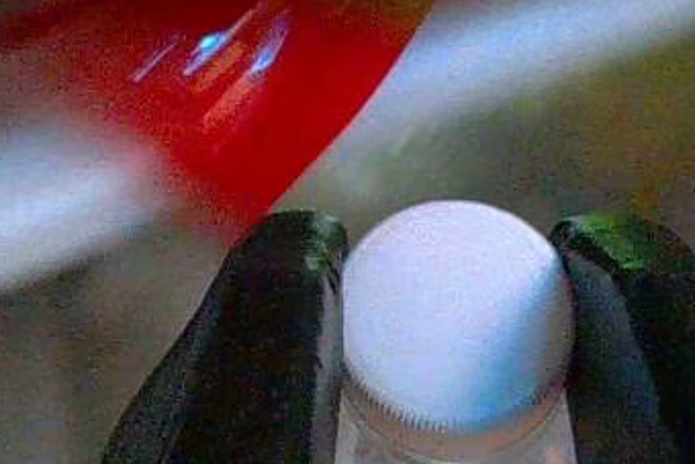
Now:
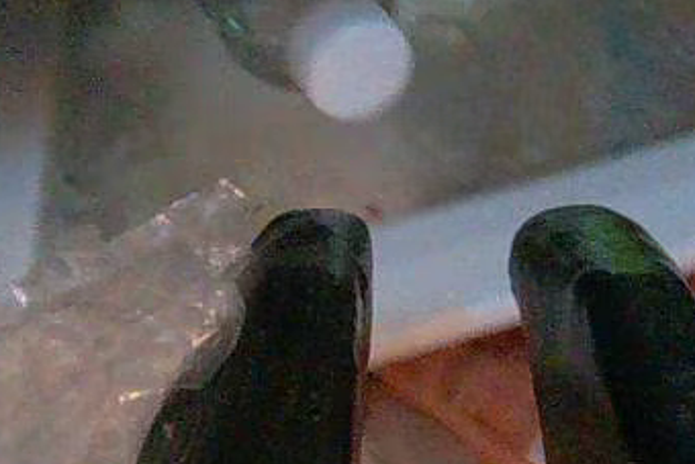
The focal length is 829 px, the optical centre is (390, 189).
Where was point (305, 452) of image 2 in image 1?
on the gripper
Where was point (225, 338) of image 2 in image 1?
on the gripper
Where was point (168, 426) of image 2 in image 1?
on the gripper
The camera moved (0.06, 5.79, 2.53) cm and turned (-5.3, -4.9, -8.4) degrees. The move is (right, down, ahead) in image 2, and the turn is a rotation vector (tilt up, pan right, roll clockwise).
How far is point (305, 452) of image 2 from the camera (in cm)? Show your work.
Match in image 1: it moves with the camera, so can't triangulate
Depth by eye ≈ 6.1 cm
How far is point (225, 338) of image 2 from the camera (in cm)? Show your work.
Match in image 1: it moves with the camera, so can't triangulate
Depth by eye ≈ 6.9 cm
